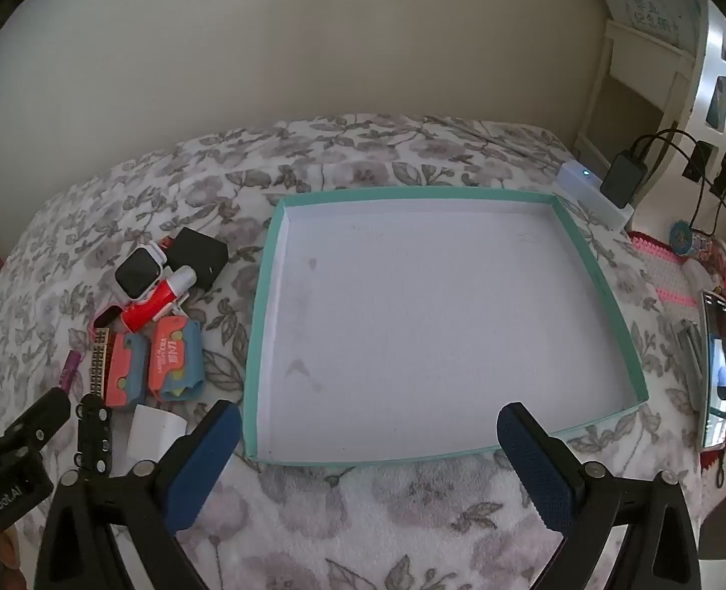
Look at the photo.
**Work out how far point x=344, y=136 is from the camera's viewpoint.**
404 mm.

**From the viewpoint of this shot, is point x=221, y=190 under 600 mm away? Return a boolean.**
True

**Less than 90 mm from the camera: is that where point x=250, y=378 is? Return a boolean.**
False

**Camera-to-point x=144, y=433 range?**
161 mm.

**Determine whether point x=292, y=503 or point x=275, y=339 is closer to the camera.**
Point x=292, y=503.

**quick q: point x=544, y=549 under 50 mm from the cam? Return a boolean.**
False

**Can you measure point x=544, y=549 to point x=250, y=378?**
232 mm.

